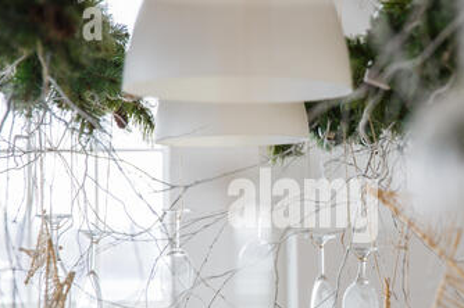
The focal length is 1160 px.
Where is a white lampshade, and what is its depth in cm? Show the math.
Location: (229, 124)
Edges: (156, 124), (307, 124)
Size in pixels = 307 - 156 = 151 px
True size: about 26.4 cm
Distance = focal length * true size / size in pixels = 1160 * 26.4 / 151 = 202.8 cm
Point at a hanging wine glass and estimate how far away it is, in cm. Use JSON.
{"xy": [322, 298], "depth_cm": 229.1}
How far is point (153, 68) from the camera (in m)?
1.635
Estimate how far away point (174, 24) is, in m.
1.633
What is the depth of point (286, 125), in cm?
202.9
